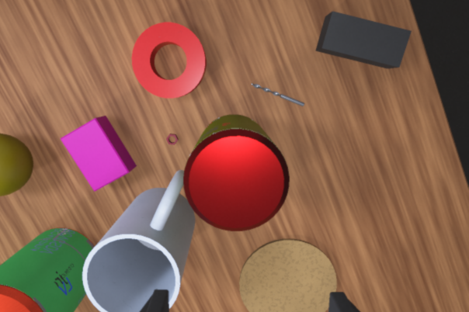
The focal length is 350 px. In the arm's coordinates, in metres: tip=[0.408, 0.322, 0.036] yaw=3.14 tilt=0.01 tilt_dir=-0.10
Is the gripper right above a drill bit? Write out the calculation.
Drill bit: pixel (279, 95)
Going straight down, the gripper lands at: (241, 224)
Gap right in the image ≈ 0.038 m
Gap up in the image ≈ 0.077 m
Image right, in the arm's axes = (cos(yaw), sin(yaw)) = (cos(3.14), sin(3.14)) = (-1.000, 0.002)
Image up, in the arm's axes = (-sin(yaw), cos(yaw)) = (-0.002, -1.000)
Move = gap right × image right + gap up × image up = 0.038 × (-1.000, 0.002) + 0.077 × (-0.002, -1.000) = (-0.038, -0.077) m
Target = tip + move = (0.408, 0.322) + (-0.038, -0.077) = (0.370, 0.245) m
Distance to move = √((-0.038)² + (-0.077)²) = 0.086 m
Lined up (within 0.02 m)? 0.086 ≥ 0.02, so no
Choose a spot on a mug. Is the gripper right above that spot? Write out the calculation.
Mug: pixel (139, 261)
Going straight down, the gripper lands at: (241, 224)
Gap right in the image ≈ -0.089 m
Gap up in the image ≈ -0.073 m
Image right, in the arm's axes = (cos(yaw), sin(yaw)) = (cos(3.14), sin(3.14)) = (-1.000, 0.002)
Image up, in the arm's axes = (-sin(yaw), cos(yaw)) = (-0.002, -1.000)
Move = gap right × image right + gap up × image up = -0.089 × (-1.000, 0.002) + (-0.073) × (-0.002, -1.000) = (0.089, 0.073) m
Target = tip + move = (0.408, 0.322) + (0.089, 0.073) = (0.497, 0.395) m
Distance to move = √(0.089² + 0.073²) = 0.115 m
Lined up (within 0.02 m)? 0.115 ≥ 0.02, so no
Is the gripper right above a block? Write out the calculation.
Block: pixel (99, 152)
Going straight down, the gripper lands at: (241, 224)
Gap right in the image ≈ -0.122 m
Gap up in the image ≈ 0.027 m
Image right, in the arm's axes = (cos(yaw), sin(yaw)) = (cos(3.14), sin(3.14)) = (-1.000, 0.002)
Image up, in the arm's axes = (-sin(yaw), cos(yaw)) = (-0.002, -1.000)
Move = gap right × image right + gap up × image up = -0.122 × (-1.000, 0.002) + 0.027 × (-0.002, -1.000) = (0.122, -0.027) m
Target = tip + move = (0.408, 0.322) + (0.122, -0.027) = (0.530, 0.295) m
Distance to move = √(0.122² + (-0.027)²) = 0.125 m
Lined up (within 0.02 m)? 0.125 ≥ 0.02, so no
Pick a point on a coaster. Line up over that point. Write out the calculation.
Coaster: pixel (287, 282)
Going straight down, the gripper lands at: (241, 224)
Gap right in the image ≈ 0.053 m
Gap up in the image ≈ -0.111 m
Image right, in the arm's axes = (cos(yaw), sin(yaw)) = (cos(3.14), sin(3.14)) = (-1.000, 0.002)
Image up, in the arm's axes = (-sin(yaw), cos(yaw)) = (-0.002, -1.000)
Move = gap right × image right + gap up × image up = 0.053 × (-1.000, 0.002) + (-0.111) × (-0.002, -1.000) = (-0.053, 0.111) m
Target = tip + move = (0.408, 0.322) + (-0.053, 0.111) = (0.355, 0.433) m
Distance to move = √((-0.053)² + 0.111²) = 0.123 m
Lined up before the move (within 0.02 m)? 0.123 ≥ 0.02, so no
